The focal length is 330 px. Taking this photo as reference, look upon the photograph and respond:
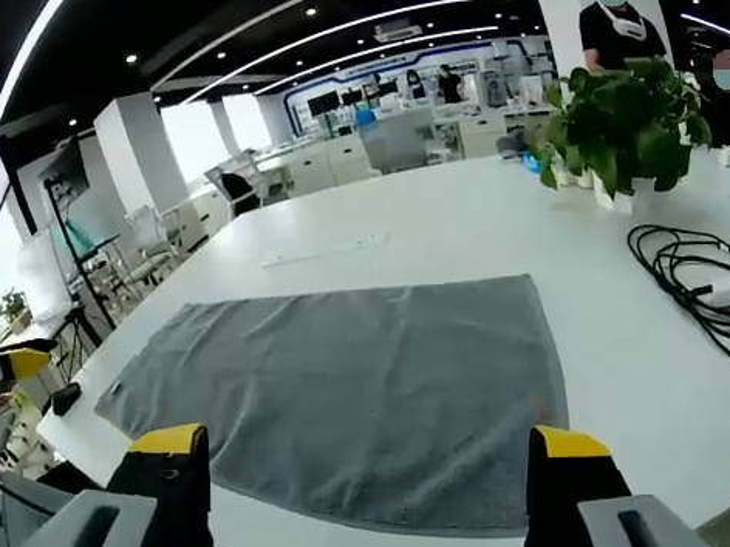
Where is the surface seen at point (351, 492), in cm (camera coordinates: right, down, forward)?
(-1.1, 18.6, 23.2)

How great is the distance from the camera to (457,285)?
462 millimetres

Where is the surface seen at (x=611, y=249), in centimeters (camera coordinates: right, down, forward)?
(40.3, -4.4, 42.1)

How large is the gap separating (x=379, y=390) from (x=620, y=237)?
1.589ft

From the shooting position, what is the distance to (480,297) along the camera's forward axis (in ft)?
1.39

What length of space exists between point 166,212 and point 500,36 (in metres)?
6.84

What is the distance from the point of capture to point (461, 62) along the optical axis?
537.5 centimetres

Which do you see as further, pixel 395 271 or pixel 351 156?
pixel 351 156

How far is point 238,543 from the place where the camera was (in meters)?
0.20

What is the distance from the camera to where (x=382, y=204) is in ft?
2.91

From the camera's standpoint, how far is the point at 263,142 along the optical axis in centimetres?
615.2

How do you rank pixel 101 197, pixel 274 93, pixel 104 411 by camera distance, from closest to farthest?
pixel 104 411, pixel 101 197, pixel 274 93

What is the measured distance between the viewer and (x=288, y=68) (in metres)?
5.92

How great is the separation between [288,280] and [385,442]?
1.422 feet

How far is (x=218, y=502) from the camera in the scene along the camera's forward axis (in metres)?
0.24

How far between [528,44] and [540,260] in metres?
6.52

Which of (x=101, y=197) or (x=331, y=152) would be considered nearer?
(x=331, y=152)

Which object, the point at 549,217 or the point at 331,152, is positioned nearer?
the point at 549,217

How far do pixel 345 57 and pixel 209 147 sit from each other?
3.30 metres

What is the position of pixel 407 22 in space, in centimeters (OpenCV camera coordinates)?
(84.9, -494.3, 496.2)

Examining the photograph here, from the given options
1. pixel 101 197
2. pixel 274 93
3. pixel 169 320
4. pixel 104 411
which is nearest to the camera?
pixel 104 411

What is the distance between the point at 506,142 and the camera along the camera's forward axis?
0.99 meters

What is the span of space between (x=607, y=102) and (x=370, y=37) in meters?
6.80
